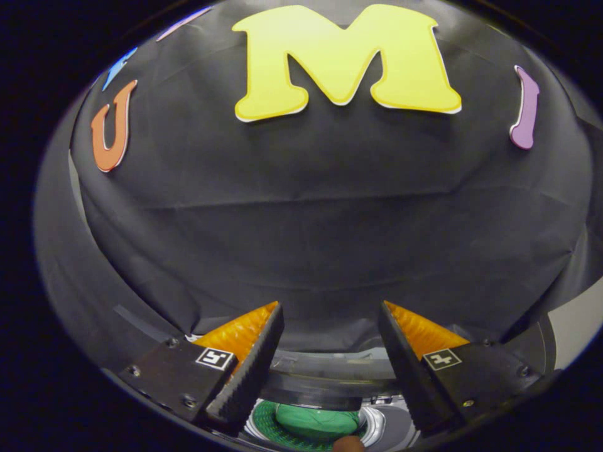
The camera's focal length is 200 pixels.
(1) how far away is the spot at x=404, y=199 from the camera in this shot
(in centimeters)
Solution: 33.5 centimeters.
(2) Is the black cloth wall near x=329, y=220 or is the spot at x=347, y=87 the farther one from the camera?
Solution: The black cloth wall near x=329, y=220.
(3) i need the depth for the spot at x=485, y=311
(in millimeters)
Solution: 505 millimeters.
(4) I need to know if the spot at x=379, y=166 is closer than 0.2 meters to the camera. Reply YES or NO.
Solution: NO.
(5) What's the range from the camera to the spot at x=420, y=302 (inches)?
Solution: 21.7 inches.
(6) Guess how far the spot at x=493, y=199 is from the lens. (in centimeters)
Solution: 29.2 centimeters.
